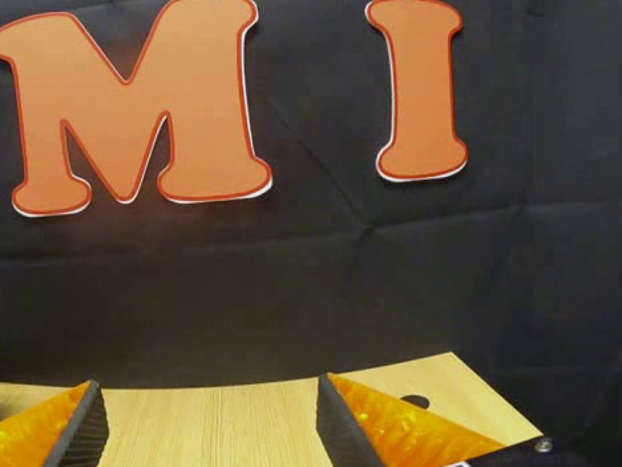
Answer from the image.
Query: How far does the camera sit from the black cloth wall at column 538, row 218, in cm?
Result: 76.8
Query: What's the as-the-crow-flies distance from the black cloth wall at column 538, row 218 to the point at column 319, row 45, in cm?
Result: 55.5
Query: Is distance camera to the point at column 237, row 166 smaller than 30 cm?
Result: no
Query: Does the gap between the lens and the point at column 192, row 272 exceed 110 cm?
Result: no
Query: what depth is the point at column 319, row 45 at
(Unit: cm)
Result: 57.1
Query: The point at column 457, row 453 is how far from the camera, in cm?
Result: 10.8
